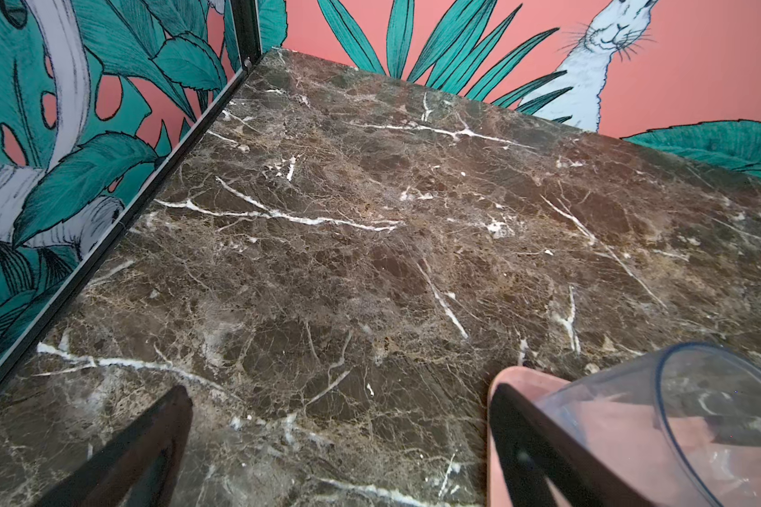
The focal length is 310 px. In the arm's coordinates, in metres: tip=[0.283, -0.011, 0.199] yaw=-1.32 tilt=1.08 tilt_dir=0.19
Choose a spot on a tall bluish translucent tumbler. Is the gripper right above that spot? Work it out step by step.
Tall bluish translucent tumbler: at (691, 419)
Where the gripper would land: (309, 436)
Offset right in the picture ~ 0.231 m
Offset up in the picture ~ 0.003 m
Picture right, in the arm's axes = (cos(yaw), sin(yaw)) = (cos(-1.32), sin(-1.32)) = (0.248, -0.969)
Picture up, in the arm's axes = (-sin(yaw), cos(yaw)) = (0.969, 0.248)
Move = offset right * picture right + offset up * picture up = 0.231 * (0.248, -0.969) + 0.003 * (0.969, 0.248) = (0.060, -0.223) m
Target = tip + move = (0.283, -0.011) + (0.060, -0.223) = (0.343, -0.234) m
Length of the move = sqrt(0.060**2 + (-0.223)**2) = 0.231 m
Lined up (within 0.02 m)? 0.231 >= 0.02, so no
